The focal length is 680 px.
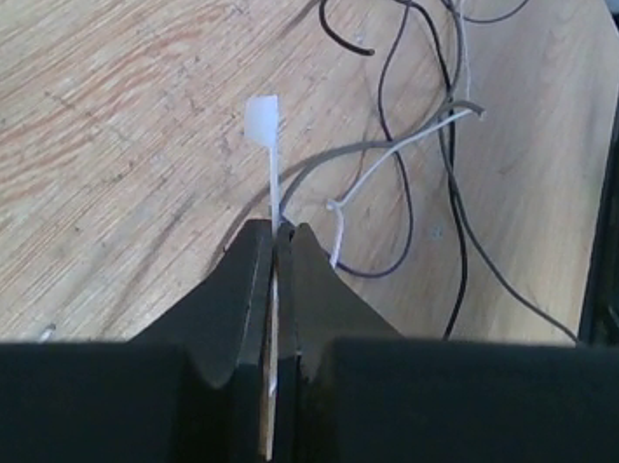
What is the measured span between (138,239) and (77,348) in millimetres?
190

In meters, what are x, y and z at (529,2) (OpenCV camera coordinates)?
(0.169, -0.176, 0.517)

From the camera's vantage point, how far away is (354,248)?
0.306m

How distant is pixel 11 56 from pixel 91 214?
0.053 meters

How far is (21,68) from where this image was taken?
0.194 m

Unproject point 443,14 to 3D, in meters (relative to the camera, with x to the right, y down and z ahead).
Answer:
(0.081, -0.131, 0.406)

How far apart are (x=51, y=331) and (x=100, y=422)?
0.568 feet

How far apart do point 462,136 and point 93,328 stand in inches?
10.42

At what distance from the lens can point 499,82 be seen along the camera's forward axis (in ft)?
1.483

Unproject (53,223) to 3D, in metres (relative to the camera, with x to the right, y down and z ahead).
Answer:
(-0.075, -0.002, 0.197)

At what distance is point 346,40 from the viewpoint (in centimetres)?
32.5

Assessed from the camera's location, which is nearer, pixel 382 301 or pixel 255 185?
pixel 255 185

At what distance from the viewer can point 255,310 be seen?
94mm

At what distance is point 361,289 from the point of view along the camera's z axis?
0.306 m

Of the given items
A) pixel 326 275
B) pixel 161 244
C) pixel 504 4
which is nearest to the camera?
pixel 326 275

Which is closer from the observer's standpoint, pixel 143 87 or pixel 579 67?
pixel 143 87

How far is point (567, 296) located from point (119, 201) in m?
0.360

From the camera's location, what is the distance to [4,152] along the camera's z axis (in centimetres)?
18.8

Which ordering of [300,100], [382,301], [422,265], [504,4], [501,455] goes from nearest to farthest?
[501,455], [300,100], [382,301], [422,265], [504,4]

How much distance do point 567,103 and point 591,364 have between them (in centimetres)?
55.6

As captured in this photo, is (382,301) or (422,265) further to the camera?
(422,265)

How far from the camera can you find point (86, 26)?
21.4 cm

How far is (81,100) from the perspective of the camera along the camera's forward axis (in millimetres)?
209
